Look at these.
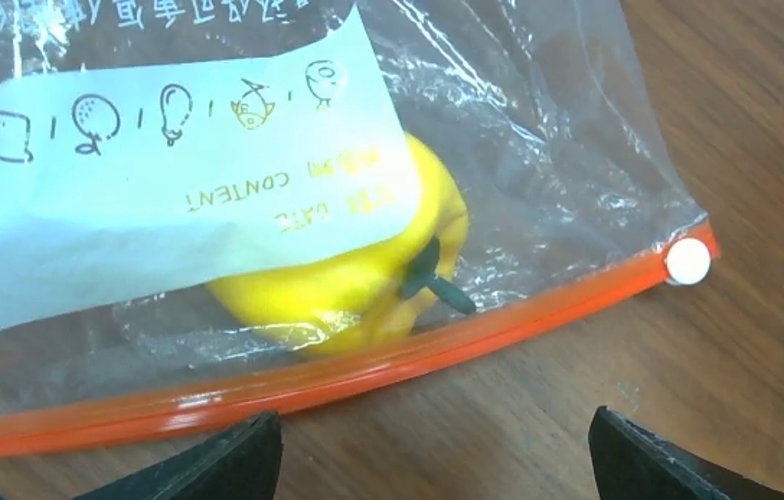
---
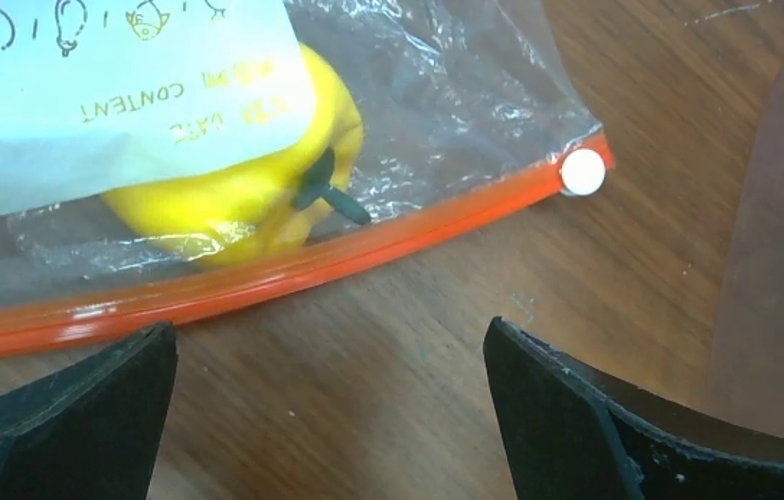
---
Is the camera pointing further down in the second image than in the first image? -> yes
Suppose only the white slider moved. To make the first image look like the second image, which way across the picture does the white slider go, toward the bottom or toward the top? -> toward the top
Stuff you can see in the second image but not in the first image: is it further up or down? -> down
